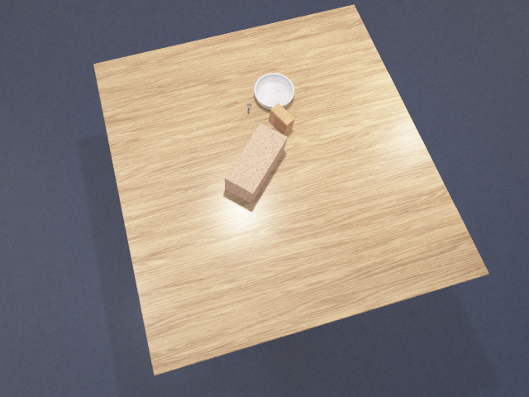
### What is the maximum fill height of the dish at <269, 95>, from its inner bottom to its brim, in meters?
0.03 m

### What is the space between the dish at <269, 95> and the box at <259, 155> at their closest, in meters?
0.10 m

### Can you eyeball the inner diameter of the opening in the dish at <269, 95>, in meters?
0.12 m

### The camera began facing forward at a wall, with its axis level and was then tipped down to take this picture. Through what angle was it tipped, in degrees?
70°

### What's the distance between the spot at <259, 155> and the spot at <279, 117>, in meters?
0.16 m

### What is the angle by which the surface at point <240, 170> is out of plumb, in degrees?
90°

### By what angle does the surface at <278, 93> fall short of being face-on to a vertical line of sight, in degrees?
0°

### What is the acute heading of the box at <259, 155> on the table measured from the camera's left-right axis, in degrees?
61°

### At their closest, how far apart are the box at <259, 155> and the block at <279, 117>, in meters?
0.04 m

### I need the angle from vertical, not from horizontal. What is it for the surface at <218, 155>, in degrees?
90°

